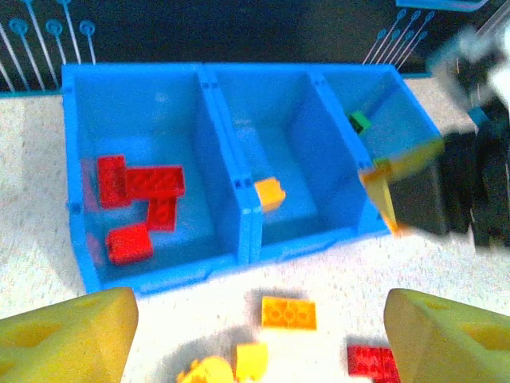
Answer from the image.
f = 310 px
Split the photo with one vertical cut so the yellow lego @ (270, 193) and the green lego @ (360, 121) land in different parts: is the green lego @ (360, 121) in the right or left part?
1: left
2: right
2
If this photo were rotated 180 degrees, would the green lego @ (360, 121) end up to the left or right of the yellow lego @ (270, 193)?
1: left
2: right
1
